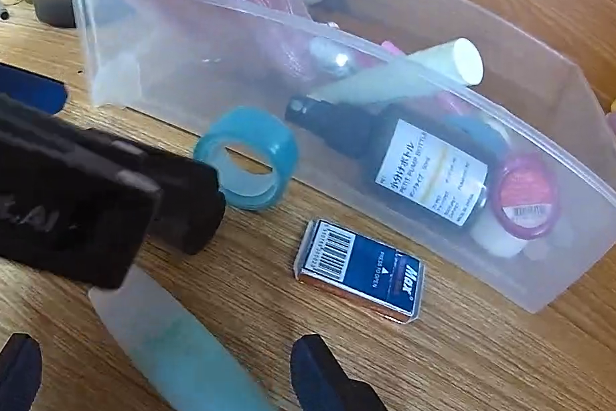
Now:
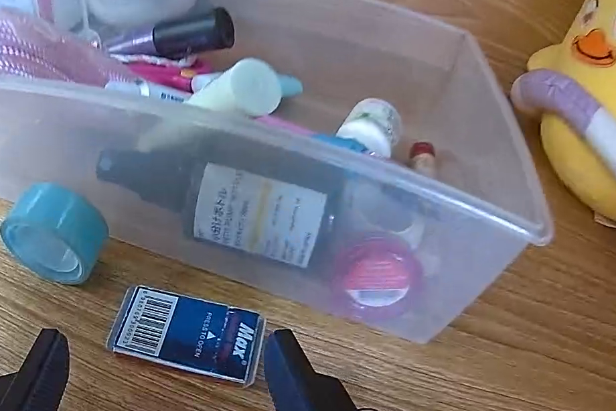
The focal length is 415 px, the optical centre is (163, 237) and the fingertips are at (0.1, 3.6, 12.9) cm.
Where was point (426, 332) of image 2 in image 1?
[535, 304]
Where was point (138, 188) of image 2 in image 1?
[323, 134]
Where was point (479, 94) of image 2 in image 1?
[586, 117]
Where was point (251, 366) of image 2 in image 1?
[417, 302]
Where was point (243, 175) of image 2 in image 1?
[427, 136]
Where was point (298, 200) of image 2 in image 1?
[468, 165]
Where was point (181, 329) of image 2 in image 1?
[360, 262]
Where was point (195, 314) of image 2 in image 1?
[371, 251]
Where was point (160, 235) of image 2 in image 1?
[333, 180]
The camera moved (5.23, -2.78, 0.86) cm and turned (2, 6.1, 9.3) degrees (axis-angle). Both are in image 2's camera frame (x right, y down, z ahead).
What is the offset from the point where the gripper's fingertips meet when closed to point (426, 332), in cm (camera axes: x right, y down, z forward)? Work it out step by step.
In image 1: (535, 304)
Lens distortion: too large to triangulate
Depth by eye ≈ 12.8 cm
Right of the camera ≈ 9.7 cm
Down from the camera ≈ 3.5 cm
From the fingertips = (right, down, depth) − fingertips = (9.7, 3.5, 12.8) − (0.1, 3.6, 12.9) = (9.6, -0.1, -0.1) cm
Between the fingers? no
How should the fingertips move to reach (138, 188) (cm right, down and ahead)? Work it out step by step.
In image 1: (323, 134)
Lens distortion: too large to triangulate
Depth by eye ≈ 14.1 cm
Right of the camera = (x − centre x) × depth / focal length = (138 − 163) × 14.1 / 415 = -0.8 cm
Down from the camera = (y − centre y) × depth / focal length = (188 − 237) × 14.1 / 415 = -1.7 cm
From the fingertips = (right, down, depth) − fingertips = (-0.8, -1.7, 14.1) − (0.1, 3.6, 12.9) = (-0.9, -5.3, 1.2) cm
Between the fingers? no
